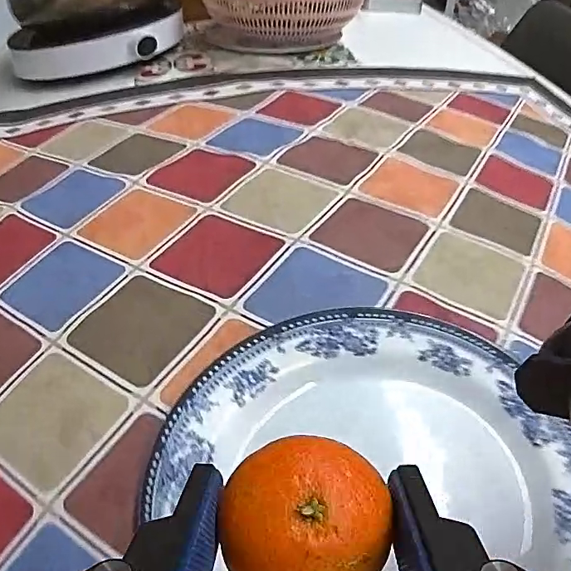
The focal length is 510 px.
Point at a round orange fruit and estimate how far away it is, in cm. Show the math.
Location: (303, 509)
Opposite edges: (217, 524), (391, 524)
Size in the image = 391 − 217 = 174 px
Physical size ≈ 3.5 cm
Distance from the camera = focal length × physical size / size in the image = 510 × 3.5 / 174 = 10.3 cm
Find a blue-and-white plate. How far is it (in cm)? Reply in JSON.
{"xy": [395, 386], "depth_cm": 26.7}
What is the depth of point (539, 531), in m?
0.21
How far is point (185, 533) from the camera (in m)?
0.09
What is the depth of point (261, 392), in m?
0.26
